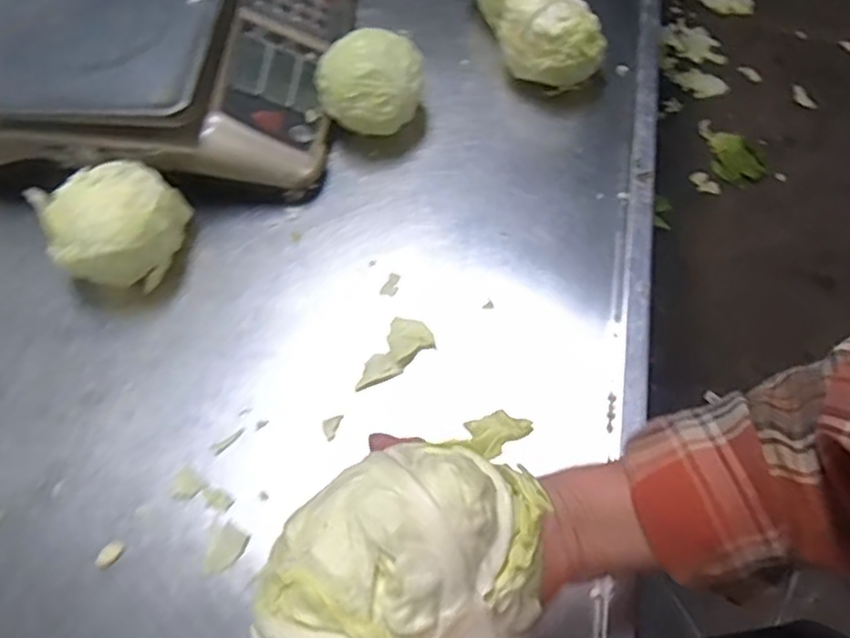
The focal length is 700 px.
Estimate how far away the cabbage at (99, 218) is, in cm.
60.8
